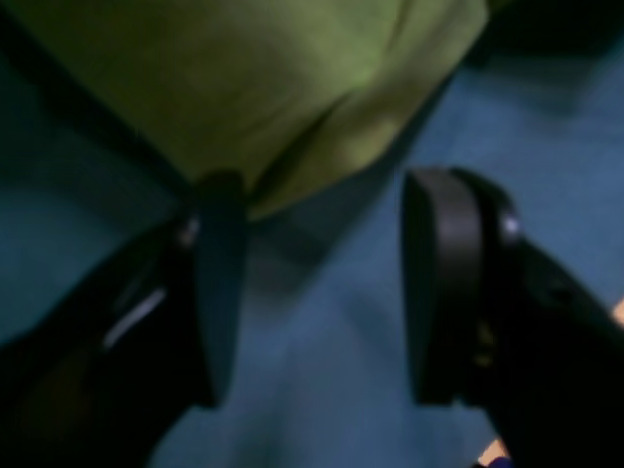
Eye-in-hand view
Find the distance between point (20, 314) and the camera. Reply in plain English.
About 161 mm.
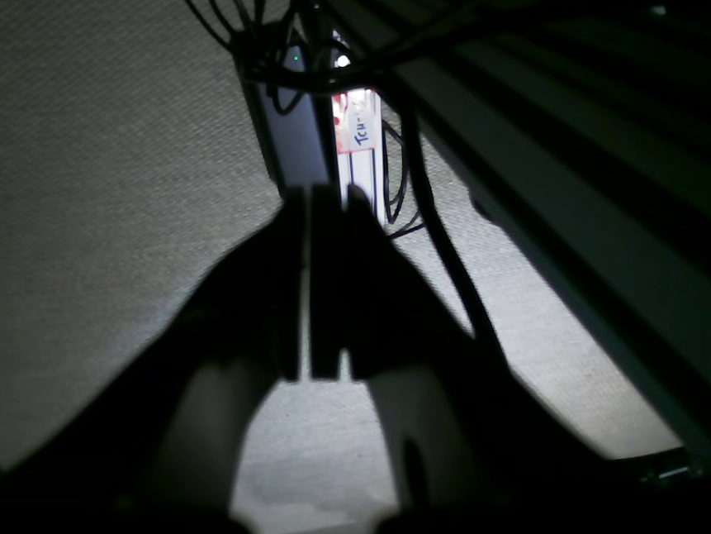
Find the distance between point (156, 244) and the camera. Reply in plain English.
About 653 mm.
